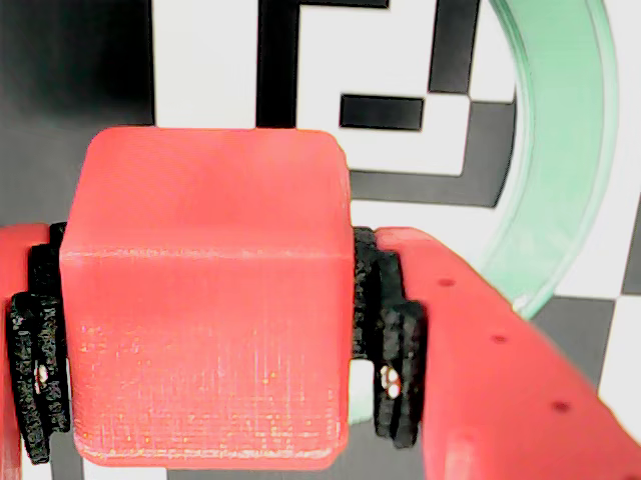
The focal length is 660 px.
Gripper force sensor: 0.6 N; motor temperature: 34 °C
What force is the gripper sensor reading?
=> The gripper force sensor reads 0.6 N.
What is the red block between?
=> The red block is between the two black-padded fingers of the gripper.
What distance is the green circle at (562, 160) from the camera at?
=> Its depth is about 5.1cm.
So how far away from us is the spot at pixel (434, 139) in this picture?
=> I'd say 5.1cm.
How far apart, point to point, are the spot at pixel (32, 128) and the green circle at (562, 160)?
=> 4.3cm or so.
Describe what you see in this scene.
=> A gripper with red fingers and black pads has a red cube between its fingers. Below it is a surface with a black and white pattern of squares and blocky marks. A pale green, rounded object lies on that surface, partly hidden by the cube and the gripper.
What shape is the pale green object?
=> Round, like a ring
